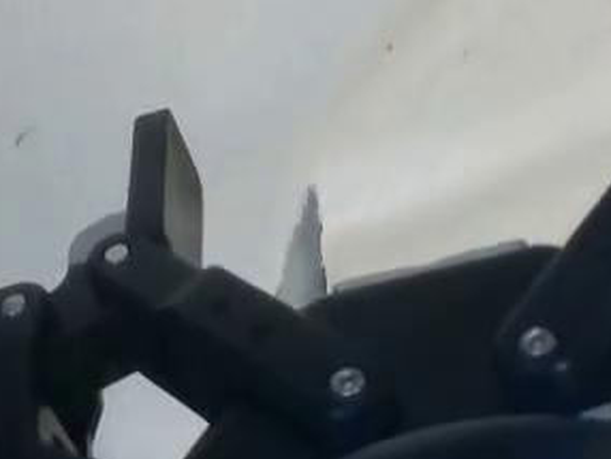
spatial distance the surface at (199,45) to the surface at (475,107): 0.14 metres.
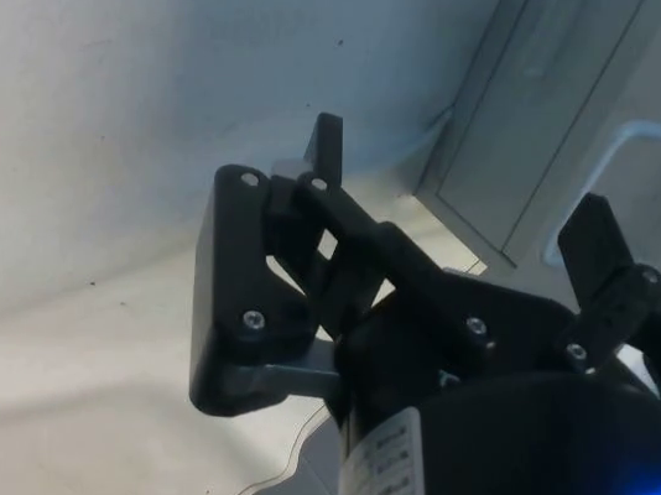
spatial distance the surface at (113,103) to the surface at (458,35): 0.24 metres.
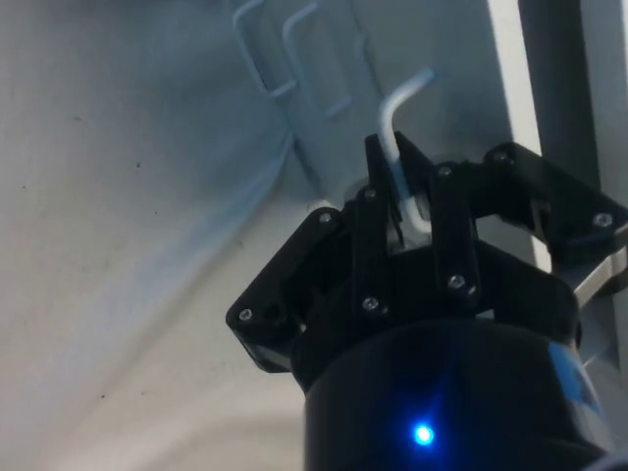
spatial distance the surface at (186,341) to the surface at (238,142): 0.19 metres.
